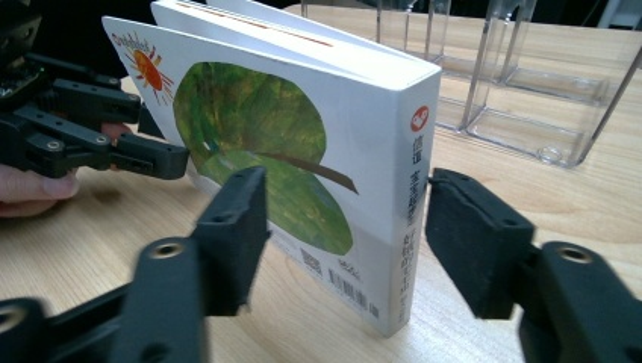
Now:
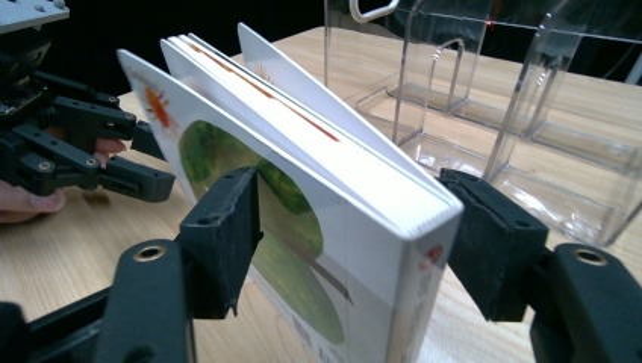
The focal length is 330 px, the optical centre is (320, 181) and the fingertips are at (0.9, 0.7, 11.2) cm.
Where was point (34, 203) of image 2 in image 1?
[47, 190]
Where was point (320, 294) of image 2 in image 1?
[327, 201]
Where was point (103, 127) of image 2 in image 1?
[107, 110]
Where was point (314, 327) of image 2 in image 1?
[322, 247]
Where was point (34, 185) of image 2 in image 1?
[45, 166]
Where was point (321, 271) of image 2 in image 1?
[326, 173]
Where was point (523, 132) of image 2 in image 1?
[495, 78]
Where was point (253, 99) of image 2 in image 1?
[248, 30]
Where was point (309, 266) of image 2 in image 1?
[315, 175]
